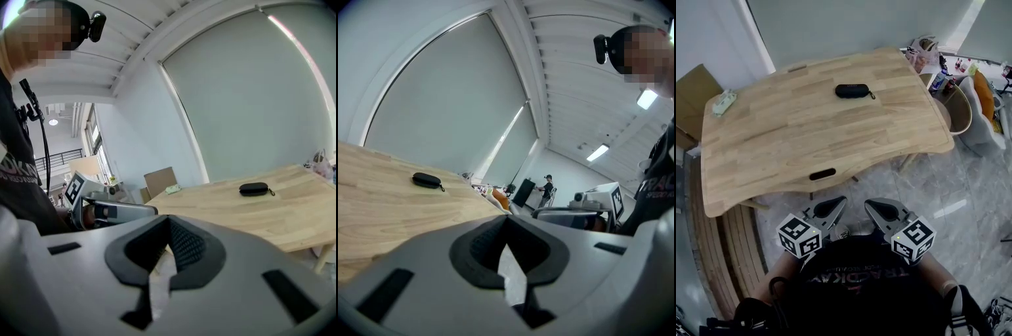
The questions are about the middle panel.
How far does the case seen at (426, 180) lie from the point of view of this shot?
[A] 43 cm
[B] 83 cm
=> A
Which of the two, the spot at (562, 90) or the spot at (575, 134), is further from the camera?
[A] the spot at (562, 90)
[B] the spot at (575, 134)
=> B
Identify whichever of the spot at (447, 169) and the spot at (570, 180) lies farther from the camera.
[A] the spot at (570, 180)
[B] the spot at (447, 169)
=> A
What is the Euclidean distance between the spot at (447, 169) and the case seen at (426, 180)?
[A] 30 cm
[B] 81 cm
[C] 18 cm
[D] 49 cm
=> B
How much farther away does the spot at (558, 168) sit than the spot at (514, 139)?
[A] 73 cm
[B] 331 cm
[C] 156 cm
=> C
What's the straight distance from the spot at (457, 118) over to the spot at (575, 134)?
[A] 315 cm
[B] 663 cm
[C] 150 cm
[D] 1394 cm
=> A
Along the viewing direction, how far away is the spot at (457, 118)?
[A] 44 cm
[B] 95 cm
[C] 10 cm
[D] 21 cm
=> B
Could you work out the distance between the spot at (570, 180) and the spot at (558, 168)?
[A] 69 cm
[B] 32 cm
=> A
